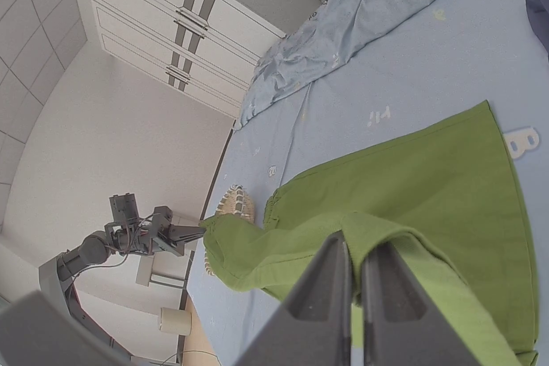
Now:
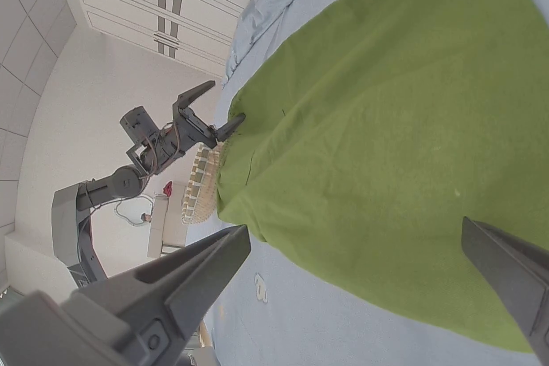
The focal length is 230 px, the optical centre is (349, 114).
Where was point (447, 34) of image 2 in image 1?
[461, 191]
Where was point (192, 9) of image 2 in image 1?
[209, 51]
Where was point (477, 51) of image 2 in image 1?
[478, 208]
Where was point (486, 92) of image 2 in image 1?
[480, 237]
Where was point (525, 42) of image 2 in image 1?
[507, 209]
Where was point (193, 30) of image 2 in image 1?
[207, 69]
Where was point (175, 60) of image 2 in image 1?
[185, 94]
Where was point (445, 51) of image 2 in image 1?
[459, 203]
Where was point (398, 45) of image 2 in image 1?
[428, 189]
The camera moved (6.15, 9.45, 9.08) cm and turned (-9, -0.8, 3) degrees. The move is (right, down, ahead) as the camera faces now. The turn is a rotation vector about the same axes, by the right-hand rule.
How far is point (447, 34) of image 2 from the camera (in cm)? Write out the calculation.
Match in image 1: (461, 191)
Lens distortion: too large to triangulate
Estimated depth ≈ 14.6 cm
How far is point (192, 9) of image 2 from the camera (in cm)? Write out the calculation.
Match in image 1: (209, 51)
Lens distortion: too large to triangulate
Estimated depth ≈ 135.0 cm
